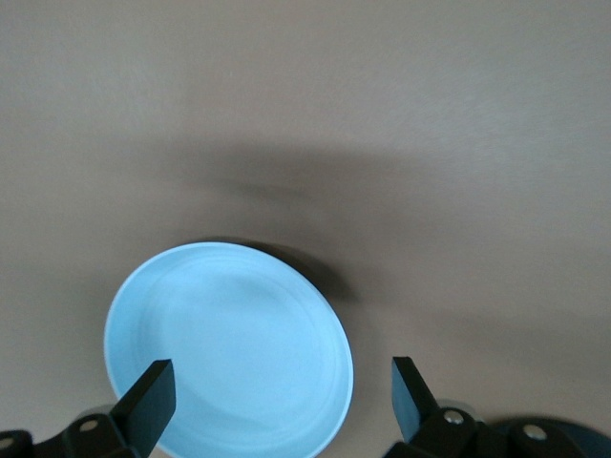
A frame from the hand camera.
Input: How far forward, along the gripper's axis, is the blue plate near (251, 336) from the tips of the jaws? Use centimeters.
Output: Around 13.2cm to go.
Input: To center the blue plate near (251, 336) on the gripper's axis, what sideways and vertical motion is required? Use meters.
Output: You'd move 0.034m left and 0.042m down.
